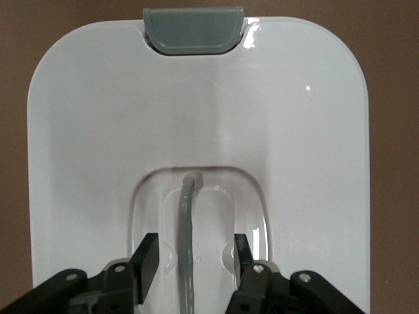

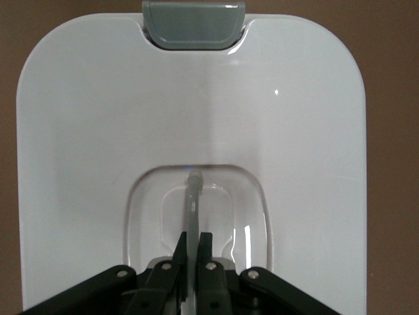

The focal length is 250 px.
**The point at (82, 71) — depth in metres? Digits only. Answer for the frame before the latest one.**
0.165

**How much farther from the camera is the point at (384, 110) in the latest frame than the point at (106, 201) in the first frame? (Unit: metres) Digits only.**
0.155

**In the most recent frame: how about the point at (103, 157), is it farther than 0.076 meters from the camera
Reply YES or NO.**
YES

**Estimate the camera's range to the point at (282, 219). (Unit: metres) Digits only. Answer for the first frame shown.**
0.169

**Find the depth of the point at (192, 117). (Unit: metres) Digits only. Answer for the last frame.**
0.166

